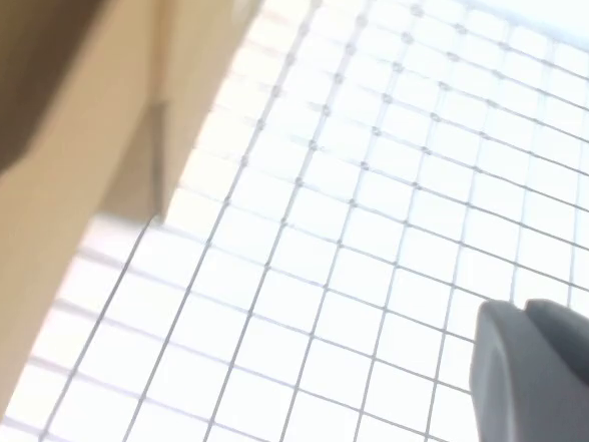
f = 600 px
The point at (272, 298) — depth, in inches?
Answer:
Around 17.9 in.
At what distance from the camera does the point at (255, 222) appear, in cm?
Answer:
Approximately 48.2 cm.
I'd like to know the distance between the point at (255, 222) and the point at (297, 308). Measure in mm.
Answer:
roughly 78 mm
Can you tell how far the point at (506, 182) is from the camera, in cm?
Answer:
I'd say 54.6 cm.
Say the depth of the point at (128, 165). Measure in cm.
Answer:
Close to 38.8 cm.
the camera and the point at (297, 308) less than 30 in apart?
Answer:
Yes
